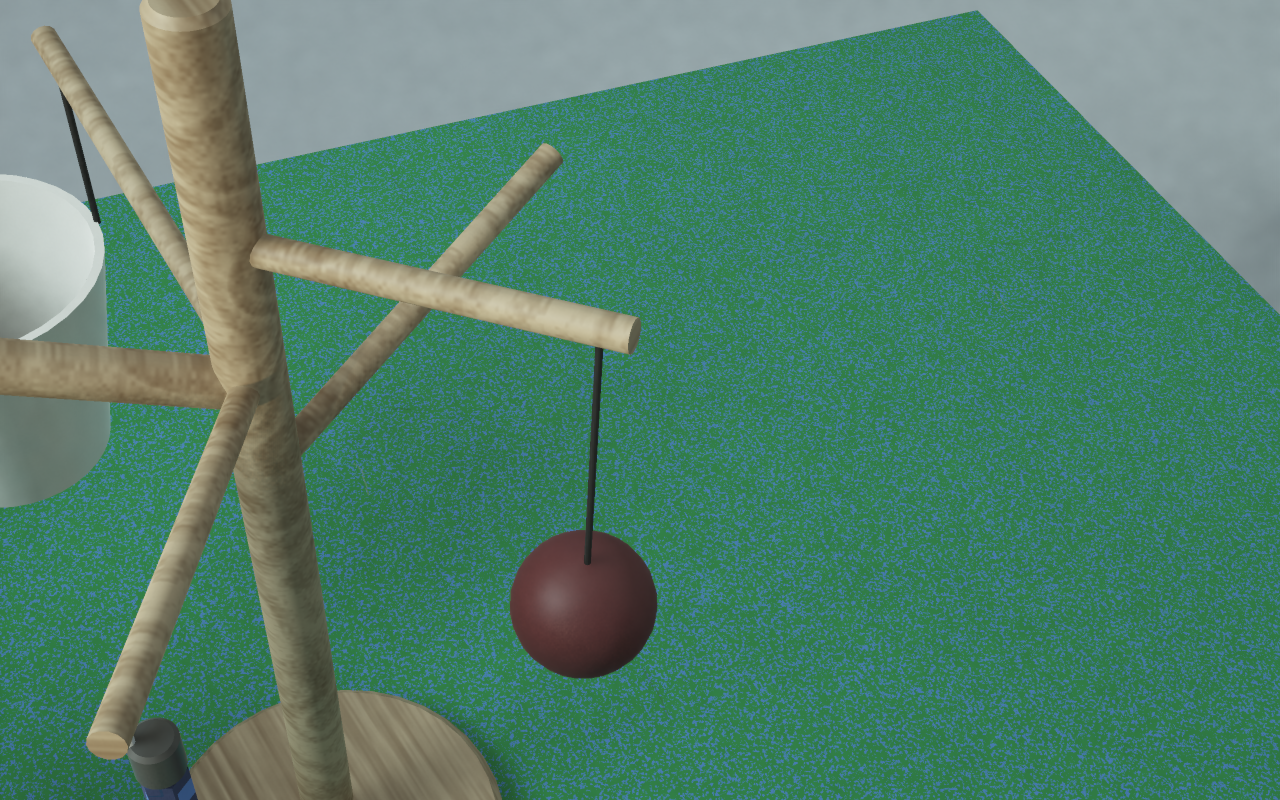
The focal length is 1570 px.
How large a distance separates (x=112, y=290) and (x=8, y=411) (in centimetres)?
32.0

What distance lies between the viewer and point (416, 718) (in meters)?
0.62

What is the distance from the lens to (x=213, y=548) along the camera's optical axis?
2.252 feet

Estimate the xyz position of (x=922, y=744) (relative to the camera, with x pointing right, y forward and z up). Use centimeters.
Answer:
(11.5, 64.0, -14.1)

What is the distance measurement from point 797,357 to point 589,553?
1.310ft

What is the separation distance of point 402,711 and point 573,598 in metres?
0.24

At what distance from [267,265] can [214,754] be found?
0.30m

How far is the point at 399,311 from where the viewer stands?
1.458ft

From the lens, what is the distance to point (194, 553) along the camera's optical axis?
34.4 centimetres

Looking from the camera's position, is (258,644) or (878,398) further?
(878,398)

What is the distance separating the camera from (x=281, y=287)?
0.80m

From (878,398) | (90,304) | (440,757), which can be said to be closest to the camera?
(90,304)

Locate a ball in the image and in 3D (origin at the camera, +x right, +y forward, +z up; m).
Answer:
[583, 605], at (-0.015, 0.404, -0.053)

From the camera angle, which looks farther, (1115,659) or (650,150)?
(650,150)

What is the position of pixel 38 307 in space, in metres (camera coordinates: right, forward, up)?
(-0.210, 0.546, 0.032)

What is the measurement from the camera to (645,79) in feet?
6.72

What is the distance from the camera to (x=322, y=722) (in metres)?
0.51

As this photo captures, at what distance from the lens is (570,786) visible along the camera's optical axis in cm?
61.8
